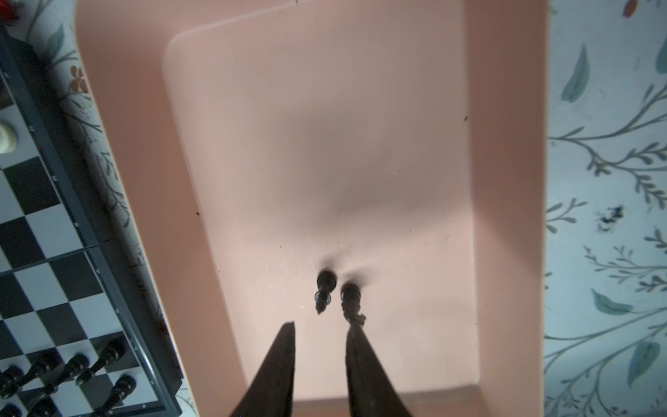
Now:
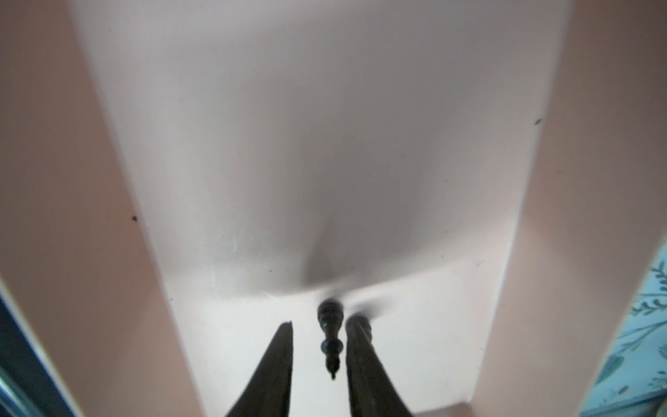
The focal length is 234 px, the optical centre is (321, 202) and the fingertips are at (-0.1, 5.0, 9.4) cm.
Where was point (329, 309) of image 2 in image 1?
[325, 274]
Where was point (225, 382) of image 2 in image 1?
[255, 338]
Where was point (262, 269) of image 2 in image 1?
[275, 246]
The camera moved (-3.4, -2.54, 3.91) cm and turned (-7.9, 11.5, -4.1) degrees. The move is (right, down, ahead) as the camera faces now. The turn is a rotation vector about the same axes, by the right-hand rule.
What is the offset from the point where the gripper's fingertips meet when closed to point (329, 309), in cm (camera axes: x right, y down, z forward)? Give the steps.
Same point in image 1: (325, 274)
Lens distortion: small
Without the rotation = (325, 274) rotated by (7.9, -11.5, 4.1) degrees = (274, 239)
Parallax in y = 239 - 309 = -70 px
Pixels from centre = 239 - 202 = 37 px
Depth = (focal length · move down - pixels from centre · move ahead) / parallax = (234 · (-2.54) - 37 · 3.91) / (-70) = (-594.36 - 144.67) / (-70) = -739.03 / (-70) = 10.6 cm
Right of the camera ≈ 0.4 cm
Down from the camera ≈ 4.5 cm
From the fingertips = (right, down, depth) - fingertips = (0.4, 4.5, 10.6) - (-0.1, 5.0, 9.4) = (0.5, -0.5, 1.2) cm
Between the fingers? maybe
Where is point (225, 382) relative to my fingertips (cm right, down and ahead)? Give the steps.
Same point in image 1: (255, 338)
Lens distortion: small
Without the rotation = (255, 338) rotated by (7.9, -11.5, 4.1) degrees = (198, 300)
Parallax in y = 300 - 382 = -82 px
Pixels from centre = 300 - 202 = 98 px
Depth = (focal length · move down - pixels from centre · move ahead) / parallax = (234 · (-2.54) - 98 · 3.91) / (-82) = (-594.36 - 383.18) / (-82) = -977.54 / (-82) = 11.9 cm
Right of the camera ≈ -4.9 cm
Down from the camera ≈ 8.5 cm
From the fingertips = (right, down, depth) - fingertips = (-4.9, 8.5, 11.9) - (-0.1, 5.0, 9.4) = (-4.8, 3.5, 2.5) cm
Between the fingers? no
